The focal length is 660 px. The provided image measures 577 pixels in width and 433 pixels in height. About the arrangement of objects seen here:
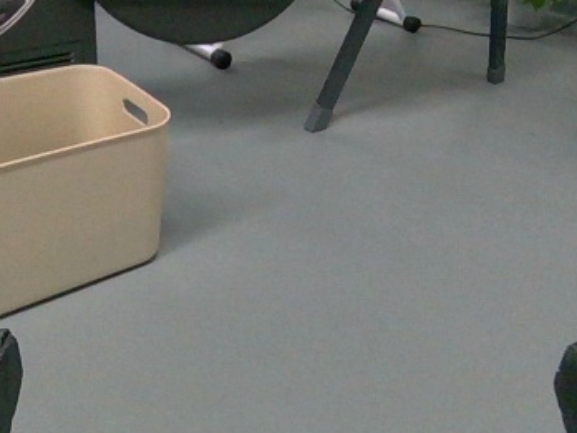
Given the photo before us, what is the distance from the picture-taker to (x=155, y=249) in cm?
100.8

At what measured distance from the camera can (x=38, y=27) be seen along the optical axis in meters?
1.144

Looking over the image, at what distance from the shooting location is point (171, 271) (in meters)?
1.021

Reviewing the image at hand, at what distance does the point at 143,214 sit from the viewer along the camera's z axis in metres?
0.949

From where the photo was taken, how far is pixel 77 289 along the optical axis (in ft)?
3.112

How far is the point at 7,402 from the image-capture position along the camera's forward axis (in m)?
0.092
